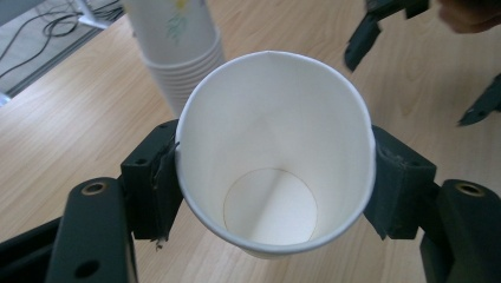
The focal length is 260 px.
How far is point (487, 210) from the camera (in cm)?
6.0
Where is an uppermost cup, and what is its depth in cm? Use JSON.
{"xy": [173, 25], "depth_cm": 18.7}
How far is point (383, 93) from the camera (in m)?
0.295
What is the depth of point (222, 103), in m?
0.112
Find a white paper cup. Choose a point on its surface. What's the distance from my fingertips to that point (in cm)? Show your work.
Where the fingertips would meet: at (273, 146), depth ≈ 11.2 cm
White paper cup: at (275, 157), depth ≈ 15.3 cm
Ahead = object depth − fingertip depth = 15.3 − 11.2 = 4.1 cm
Right of the fingertips ≈ 0.5 cm
Down from the fingertips ≈ 0.7 cm
Total distance = √(ahead² + right² + down²) = √(4.1² + 0.5² + 0.7²) = 4.2 cm
